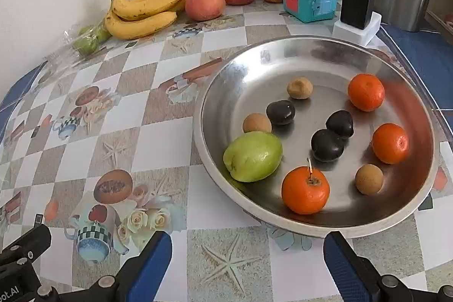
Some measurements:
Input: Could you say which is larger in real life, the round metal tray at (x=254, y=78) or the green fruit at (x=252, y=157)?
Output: the round metal tray
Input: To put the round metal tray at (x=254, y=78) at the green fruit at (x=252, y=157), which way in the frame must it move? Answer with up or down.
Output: down
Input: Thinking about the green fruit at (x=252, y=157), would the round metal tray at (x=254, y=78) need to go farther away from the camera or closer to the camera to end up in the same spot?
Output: closer
